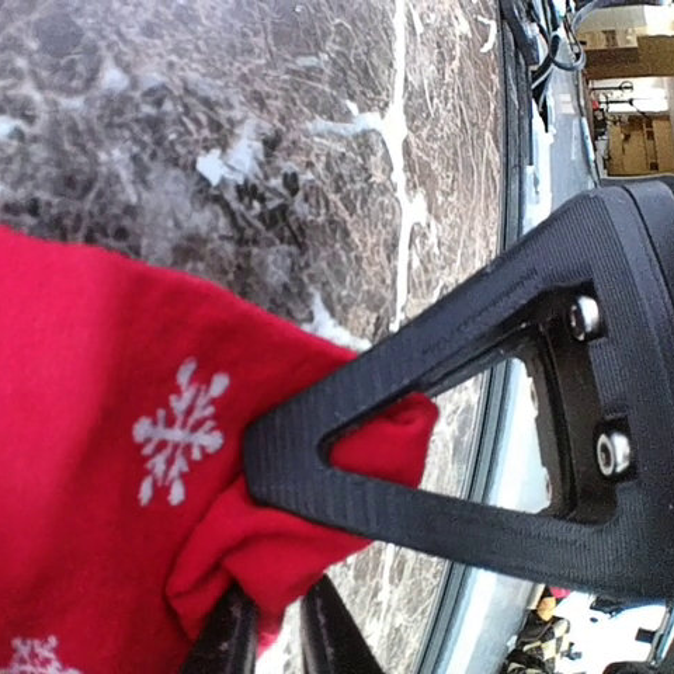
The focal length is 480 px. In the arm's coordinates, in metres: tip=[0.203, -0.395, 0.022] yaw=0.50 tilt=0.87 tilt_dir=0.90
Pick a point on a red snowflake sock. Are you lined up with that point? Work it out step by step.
Red snowflake sock: at (42, 403)
Where the gripper would land if lowered straight down: (255, 583)
Gap right in the image ≈ -0.041 m
Gap up in the image ≈ 0.050 m
Image right, in the arm's axes = (cos(yaw), sin(yaw)) = (cos(0.50), sin(0.50)) = (0.878, 0.479)
Image up, in the arm's axes = (-sin(yaw), cos(yaw)) = (-0.479, 0.878)
Move = gap right × image right + gap up × image up = -0.041 × (0.878, 0.479) + 0.050 × (-0.479, 0.878) = (-0.060, 0.024) m
New position = tip + move = (0.203, -0.395) + (-0.060, 0.024) = (0.143, -0.371) m
Distance to move = √((-0.060)² + 0.024²) = 0.065 m
Lined up (within 0.02 m)? 0.065 ≥ 0.02, so no
